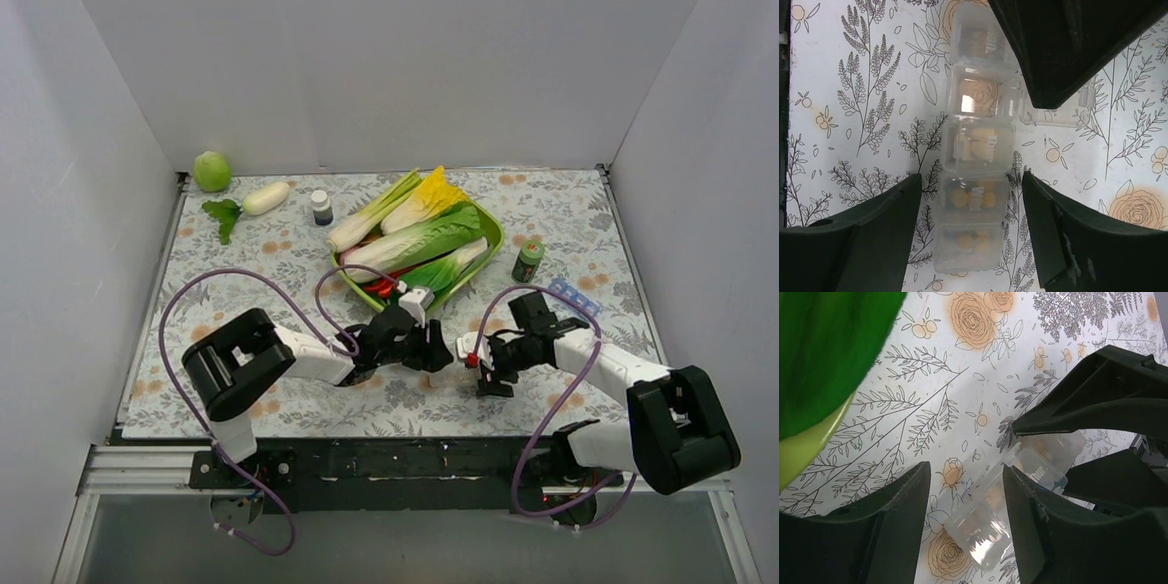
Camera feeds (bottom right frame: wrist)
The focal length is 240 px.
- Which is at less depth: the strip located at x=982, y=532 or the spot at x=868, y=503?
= spot at x=868, y=503
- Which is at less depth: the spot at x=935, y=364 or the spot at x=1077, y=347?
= spot at x=935, y=364
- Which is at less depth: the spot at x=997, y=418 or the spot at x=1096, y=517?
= spot at x=1096, y=517
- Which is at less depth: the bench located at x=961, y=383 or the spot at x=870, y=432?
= spot at x=870, y=432
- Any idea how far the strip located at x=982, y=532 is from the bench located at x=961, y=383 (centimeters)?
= 10.4
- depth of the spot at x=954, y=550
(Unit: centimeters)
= 16.9
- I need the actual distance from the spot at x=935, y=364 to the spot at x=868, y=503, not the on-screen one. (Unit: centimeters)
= 11.0
